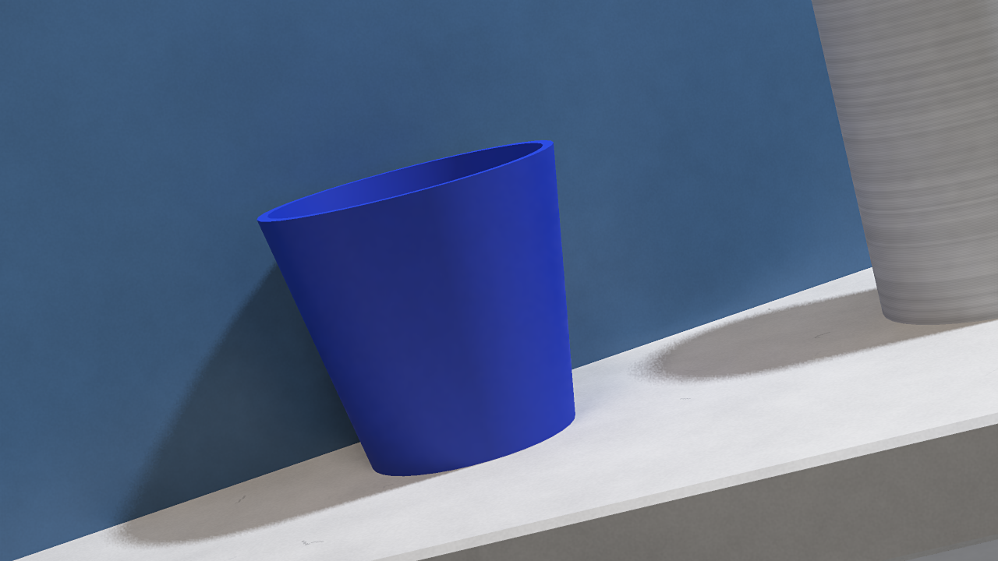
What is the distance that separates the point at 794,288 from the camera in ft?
2.124

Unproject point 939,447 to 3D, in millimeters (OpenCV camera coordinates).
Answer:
(103, 39, 449)

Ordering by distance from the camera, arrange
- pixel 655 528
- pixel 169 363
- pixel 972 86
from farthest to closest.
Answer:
pixel 169 363
pixel 972 86
pixel 655 528

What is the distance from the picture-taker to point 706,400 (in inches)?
20.93

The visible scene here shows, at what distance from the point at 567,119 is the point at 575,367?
0.079 meters

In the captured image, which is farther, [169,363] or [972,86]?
[169,363]

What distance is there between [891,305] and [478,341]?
0.131 m

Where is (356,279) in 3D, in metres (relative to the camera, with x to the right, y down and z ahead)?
(-0.038, 0.000, 0.512)

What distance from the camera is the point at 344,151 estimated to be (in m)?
0.586

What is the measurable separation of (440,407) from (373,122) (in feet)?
0.358

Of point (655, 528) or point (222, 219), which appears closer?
point (655, 528)

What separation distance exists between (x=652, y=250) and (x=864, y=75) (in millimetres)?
109

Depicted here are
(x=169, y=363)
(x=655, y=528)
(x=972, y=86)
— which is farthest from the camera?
(x=169, y=363)

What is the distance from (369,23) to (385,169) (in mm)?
45

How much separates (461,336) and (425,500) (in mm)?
45

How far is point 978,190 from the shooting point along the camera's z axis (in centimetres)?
53.3

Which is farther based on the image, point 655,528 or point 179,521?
point 179,521

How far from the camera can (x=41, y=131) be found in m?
0.551

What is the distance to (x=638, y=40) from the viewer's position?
62.1 cm

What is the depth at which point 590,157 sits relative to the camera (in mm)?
617

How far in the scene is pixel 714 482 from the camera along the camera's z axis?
45.4cm

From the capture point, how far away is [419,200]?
1.650ft

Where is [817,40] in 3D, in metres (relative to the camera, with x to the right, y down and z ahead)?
(0.107, -0.081, 0.646)
